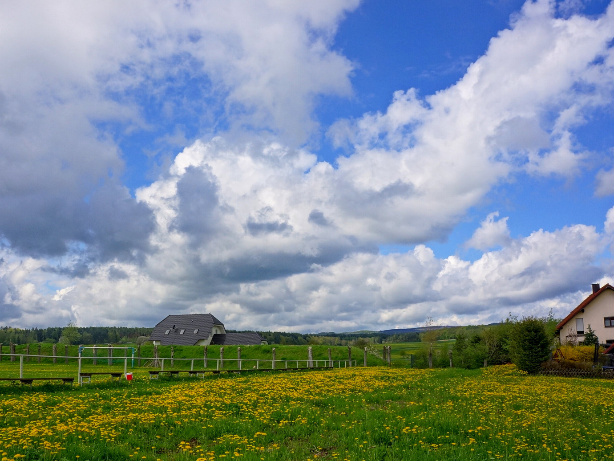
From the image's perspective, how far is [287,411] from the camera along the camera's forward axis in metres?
11.6

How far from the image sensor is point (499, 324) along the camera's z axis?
4625 cm

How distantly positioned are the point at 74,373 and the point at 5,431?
25834 mm

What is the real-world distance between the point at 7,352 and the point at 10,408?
1886 inches

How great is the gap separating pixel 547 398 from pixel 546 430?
699cm

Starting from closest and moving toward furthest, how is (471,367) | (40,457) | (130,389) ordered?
(40,457) → (130,389) → (471,367)

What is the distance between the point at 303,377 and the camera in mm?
24343

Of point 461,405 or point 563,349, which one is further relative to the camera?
point 563,349

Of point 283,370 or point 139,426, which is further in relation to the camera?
point 283,370

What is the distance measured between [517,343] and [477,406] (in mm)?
21510

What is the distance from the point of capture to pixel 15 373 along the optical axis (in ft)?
86.7

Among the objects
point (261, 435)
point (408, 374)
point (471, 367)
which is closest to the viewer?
point (261, 435)

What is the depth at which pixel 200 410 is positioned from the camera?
11374 mm

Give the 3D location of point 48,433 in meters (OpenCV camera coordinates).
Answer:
(-4.68, 3.68, 8.15)

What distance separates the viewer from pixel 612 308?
5397cm

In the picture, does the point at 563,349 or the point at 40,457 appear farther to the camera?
the point at 563,349

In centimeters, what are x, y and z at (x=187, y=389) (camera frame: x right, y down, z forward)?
(-423, 563, 1638)

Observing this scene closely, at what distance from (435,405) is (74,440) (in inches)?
382

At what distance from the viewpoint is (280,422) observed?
10398 millimetres

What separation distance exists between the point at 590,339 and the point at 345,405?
46.4m

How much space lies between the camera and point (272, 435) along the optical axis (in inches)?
357

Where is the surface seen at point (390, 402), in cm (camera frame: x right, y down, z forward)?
(251, 523, 1468)

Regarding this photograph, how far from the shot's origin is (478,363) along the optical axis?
44.2 meters
